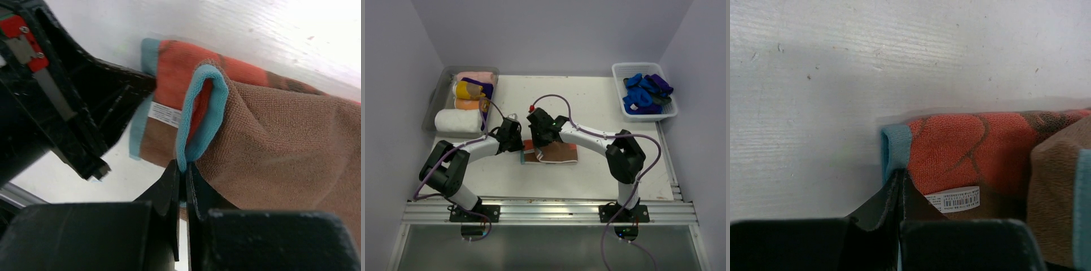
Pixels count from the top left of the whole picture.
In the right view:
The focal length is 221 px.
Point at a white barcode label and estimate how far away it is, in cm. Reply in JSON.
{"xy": [954, 199], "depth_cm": 15.8}
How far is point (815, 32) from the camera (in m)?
0.113
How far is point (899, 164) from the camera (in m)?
0.141
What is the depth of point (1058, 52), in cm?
17.1
